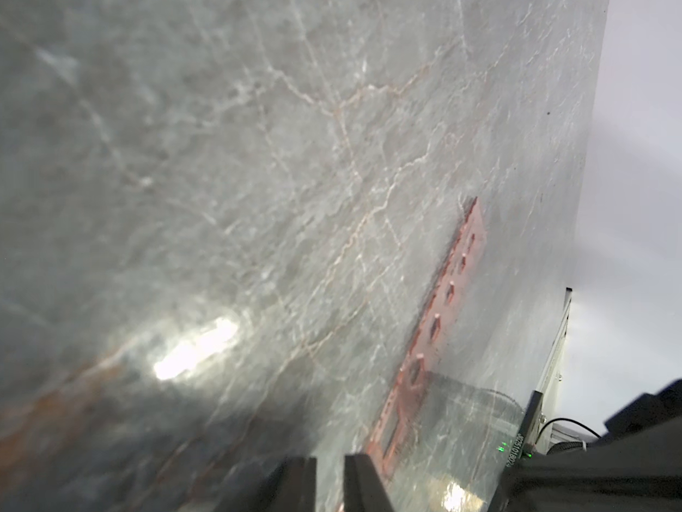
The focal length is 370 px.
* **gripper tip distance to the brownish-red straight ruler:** 7.2 cm
